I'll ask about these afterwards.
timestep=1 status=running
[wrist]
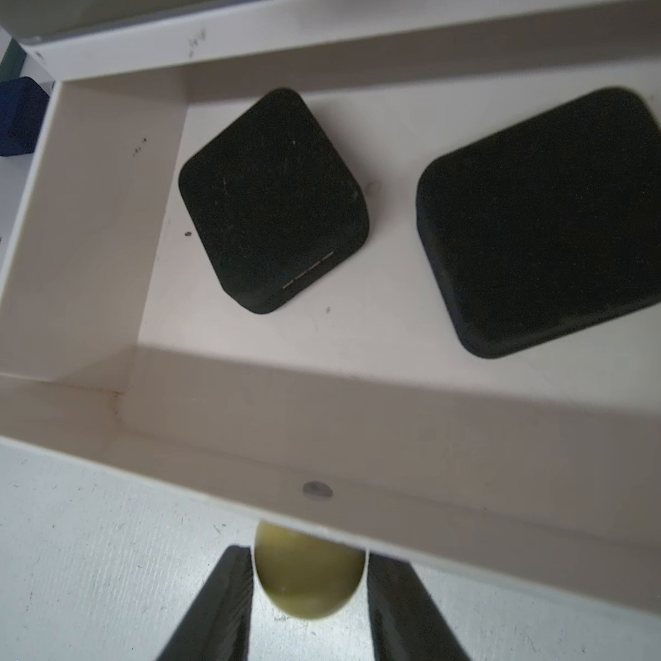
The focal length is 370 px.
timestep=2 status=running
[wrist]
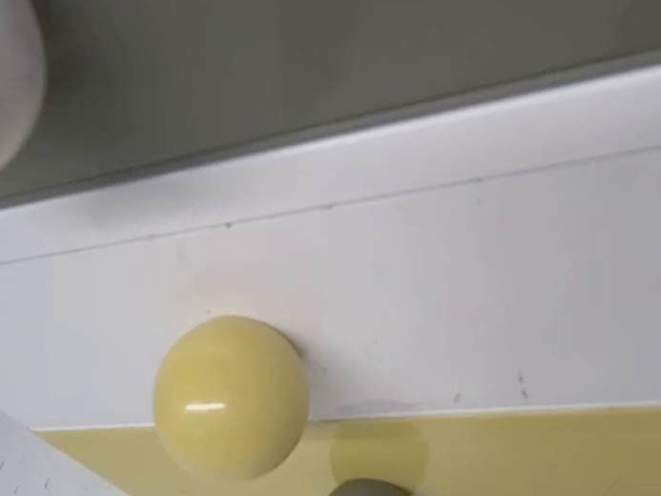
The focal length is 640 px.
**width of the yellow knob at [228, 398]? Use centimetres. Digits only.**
2.9

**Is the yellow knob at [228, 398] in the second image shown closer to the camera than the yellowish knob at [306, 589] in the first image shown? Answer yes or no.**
no

